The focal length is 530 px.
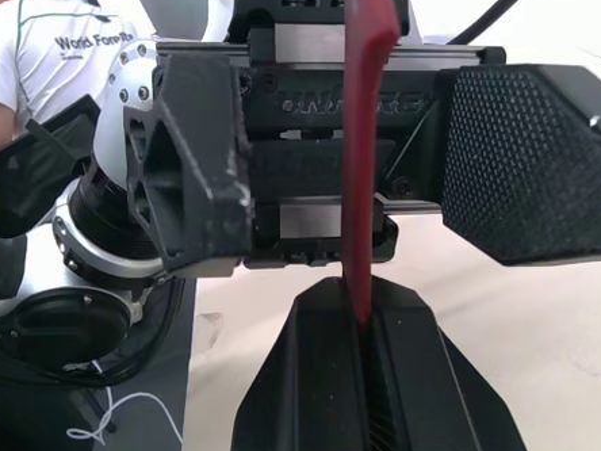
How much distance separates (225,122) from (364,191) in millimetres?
22

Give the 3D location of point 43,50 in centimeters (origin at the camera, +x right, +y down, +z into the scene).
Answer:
(-57.6, -39.2, 119.1)

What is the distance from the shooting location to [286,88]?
110 mm

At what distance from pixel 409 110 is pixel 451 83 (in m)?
0.014

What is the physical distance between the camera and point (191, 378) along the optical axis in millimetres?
363

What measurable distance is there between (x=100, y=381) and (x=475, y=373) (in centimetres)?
28.9

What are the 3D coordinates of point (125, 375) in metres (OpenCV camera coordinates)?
(-0.105, 0.090, 0.316)

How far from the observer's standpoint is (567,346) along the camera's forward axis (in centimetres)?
27.6

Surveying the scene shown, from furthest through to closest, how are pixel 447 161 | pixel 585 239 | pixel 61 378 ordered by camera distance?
1. pixel 61 378
2. pixel 447 161
3. pixel 585 239

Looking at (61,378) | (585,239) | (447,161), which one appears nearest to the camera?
(585,239)

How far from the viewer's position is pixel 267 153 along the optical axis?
11.2 centimetres

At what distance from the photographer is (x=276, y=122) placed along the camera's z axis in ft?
0.365

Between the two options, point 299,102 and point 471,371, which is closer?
point 471,371

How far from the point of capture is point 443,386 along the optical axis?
0.208 ft

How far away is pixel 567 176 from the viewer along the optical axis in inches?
2.52

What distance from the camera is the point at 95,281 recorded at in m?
0.277

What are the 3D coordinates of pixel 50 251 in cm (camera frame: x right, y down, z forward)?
(-13.1, 1.4, 27.8)

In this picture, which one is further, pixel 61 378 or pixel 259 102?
pixel 61 378

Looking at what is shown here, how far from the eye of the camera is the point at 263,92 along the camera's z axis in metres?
0.109

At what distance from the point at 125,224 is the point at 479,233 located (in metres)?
0.206

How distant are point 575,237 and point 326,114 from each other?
2.37 inches

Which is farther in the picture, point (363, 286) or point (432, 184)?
point (432, 184)
